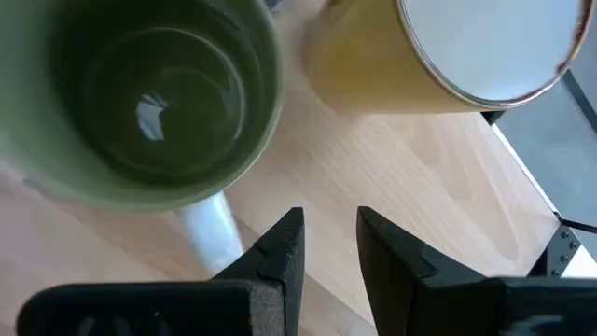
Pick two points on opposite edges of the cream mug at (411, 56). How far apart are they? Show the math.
Real span: about 14.3 cm
Edges: (304, 56), (575, 56)
Apparent span = 575 - 304 = 271 px
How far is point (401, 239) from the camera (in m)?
0.078
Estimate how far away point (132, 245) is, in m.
0.223
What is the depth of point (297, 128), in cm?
21.0
